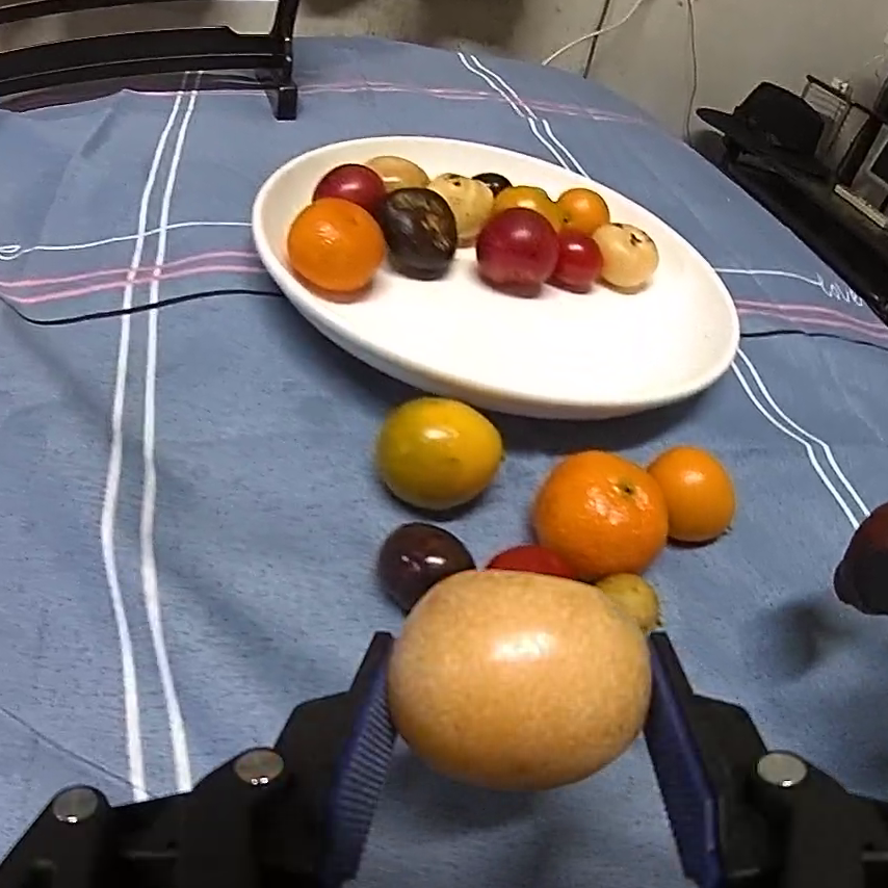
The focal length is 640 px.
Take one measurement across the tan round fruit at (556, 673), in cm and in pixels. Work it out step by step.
Actual size ≈ 4.3 cm
Opposite edges: (390, 663), (650, 679)
Size in pixels = √((650 − 390)² + (679 − 663)²) = 260 px
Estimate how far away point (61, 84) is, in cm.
39.0
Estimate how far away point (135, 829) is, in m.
0.064
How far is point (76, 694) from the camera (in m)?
0.141
